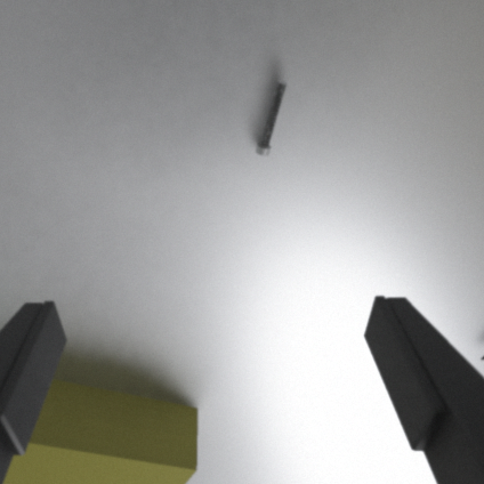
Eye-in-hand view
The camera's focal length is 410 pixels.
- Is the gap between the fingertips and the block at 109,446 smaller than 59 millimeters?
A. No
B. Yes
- A
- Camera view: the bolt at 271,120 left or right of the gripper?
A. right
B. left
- A
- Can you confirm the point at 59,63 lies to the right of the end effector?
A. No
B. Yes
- A
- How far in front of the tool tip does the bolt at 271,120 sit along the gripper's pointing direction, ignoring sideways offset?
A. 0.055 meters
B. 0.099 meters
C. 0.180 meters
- A
